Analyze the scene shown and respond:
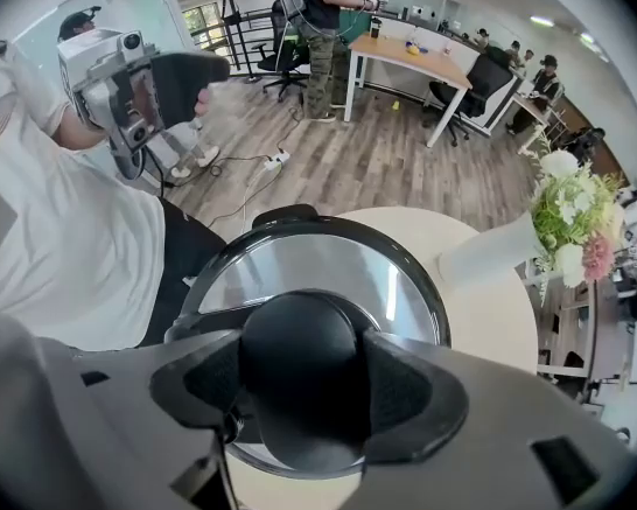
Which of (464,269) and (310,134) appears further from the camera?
(310,134)

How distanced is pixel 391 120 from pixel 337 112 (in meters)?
0.620

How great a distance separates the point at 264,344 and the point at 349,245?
9.5 centimetres

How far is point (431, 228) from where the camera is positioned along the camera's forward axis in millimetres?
415

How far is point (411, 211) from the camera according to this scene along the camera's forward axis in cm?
42.7

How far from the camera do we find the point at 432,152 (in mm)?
1505

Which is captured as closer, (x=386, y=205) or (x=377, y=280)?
(x=377, y=280)

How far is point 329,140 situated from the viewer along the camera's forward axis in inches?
58.10

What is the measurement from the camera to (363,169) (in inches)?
54.64

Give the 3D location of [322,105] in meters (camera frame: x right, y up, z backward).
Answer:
(0.062, 1.440, -1.378)

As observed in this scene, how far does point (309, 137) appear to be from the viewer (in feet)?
4.861

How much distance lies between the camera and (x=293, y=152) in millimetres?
1417

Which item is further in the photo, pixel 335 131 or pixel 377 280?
pixel 335 131

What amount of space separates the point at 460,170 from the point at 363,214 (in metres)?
1.883

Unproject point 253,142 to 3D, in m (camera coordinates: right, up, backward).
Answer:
(-0.617, 1.087, -1.446)

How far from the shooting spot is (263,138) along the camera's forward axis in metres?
1.464

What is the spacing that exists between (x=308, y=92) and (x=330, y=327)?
1910 mm

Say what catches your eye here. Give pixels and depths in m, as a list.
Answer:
- black round knob [303,357]: 0.089 m
